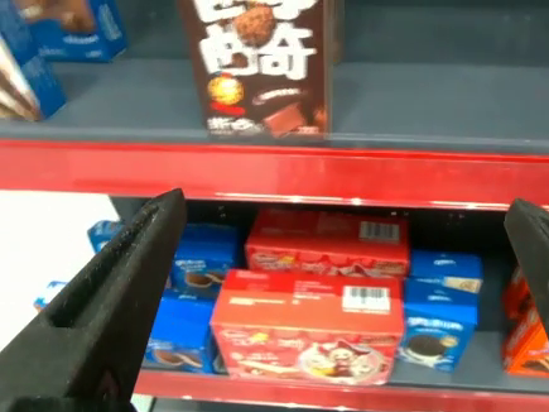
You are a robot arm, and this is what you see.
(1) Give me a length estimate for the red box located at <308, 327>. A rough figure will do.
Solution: 23 centimetres.
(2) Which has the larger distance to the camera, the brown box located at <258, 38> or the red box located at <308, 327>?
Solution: The red box.
